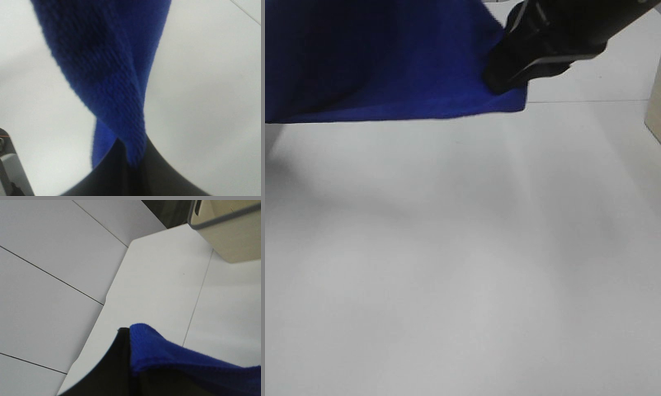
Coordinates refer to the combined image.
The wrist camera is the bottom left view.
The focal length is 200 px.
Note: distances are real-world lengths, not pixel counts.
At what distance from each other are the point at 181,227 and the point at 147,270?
10.17 inches

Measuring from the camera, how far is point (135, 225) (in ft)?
4.356

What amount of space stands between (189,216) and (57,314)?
762 millimetres

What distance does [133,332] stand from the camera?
10.8cm

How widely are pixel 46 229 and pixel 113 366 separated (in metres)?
1.035

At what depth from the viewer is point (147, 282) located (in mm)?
952

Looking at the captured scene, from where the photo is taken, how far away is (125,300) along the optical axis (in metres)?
1.013

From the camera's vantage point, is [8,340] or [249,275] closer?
[249,275]

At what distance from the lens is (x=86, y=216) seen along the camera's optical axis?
1.114 meters

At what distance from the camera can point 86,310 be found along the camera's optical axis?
111.7cm

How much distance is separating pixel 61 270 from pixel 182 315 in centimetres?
64.7

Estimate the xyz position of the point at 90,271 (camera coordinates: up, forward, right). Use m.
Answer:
(0.098, 1.129, -0.221)

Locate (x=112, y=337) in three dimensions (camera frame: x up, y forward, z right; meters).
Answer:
(-0.227, 0.947, -0.083)

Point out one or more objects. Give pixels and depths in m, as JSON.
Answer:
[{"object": "table", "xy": [163, 290], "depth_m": 0.849}, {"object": "box", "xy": [228, 233], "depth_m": 0.545}]

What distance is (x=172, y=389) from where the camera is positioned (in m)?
0.061

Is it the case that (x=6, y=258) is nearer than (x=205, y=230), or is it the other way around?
(x=205, y=230)

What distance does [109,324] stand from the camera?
1.016 m
